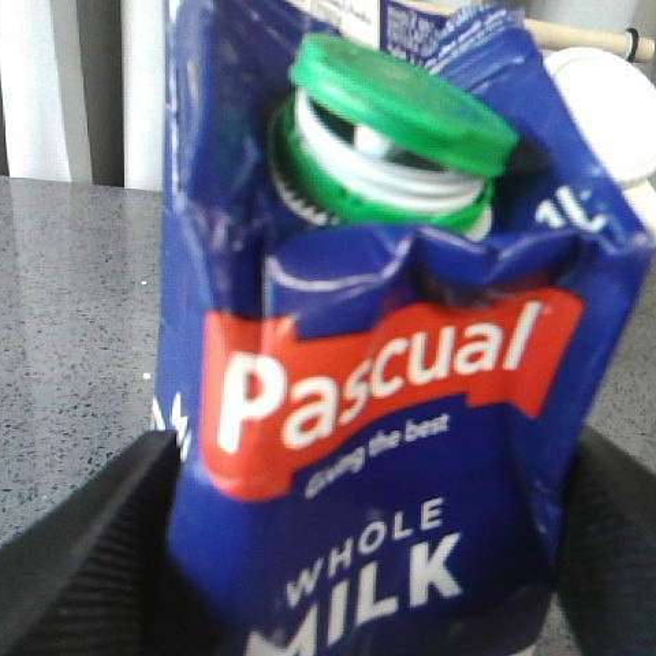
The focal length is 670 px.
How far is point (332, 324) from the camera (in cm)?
6.7
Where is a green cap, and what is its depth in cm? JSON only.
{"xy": [365, 85], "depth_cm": 7.5}
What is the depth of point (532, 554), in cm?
9.8
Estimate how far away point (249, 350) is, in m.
0.07
